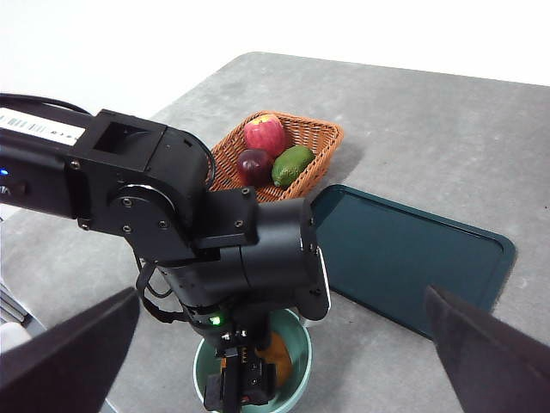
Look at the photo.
> Check whether the tray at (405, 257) sits less than 870 millimeters away from the jaw tips.
yes
